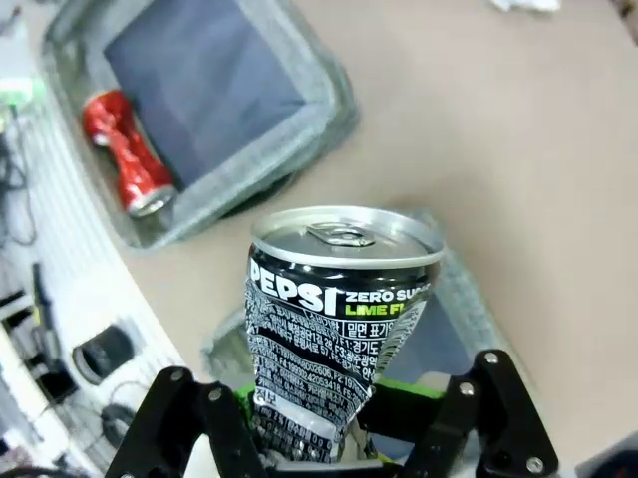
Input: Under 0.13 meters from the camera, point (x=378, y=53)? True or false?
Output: False
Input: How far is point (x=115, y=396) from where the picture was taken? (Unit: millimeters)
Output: Roughly 657 millimeters
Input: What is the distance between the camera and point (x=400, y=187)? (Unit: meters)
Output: Roughly 0.300 meters
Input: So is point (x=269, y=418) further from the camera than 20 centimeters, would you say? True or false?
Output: False
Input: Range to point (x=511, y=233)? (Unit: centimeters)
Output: Roughly 28.6 centimeters
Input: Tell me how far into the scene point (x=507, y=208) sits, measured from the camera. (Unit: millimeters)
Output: Roughly 282 millimeters
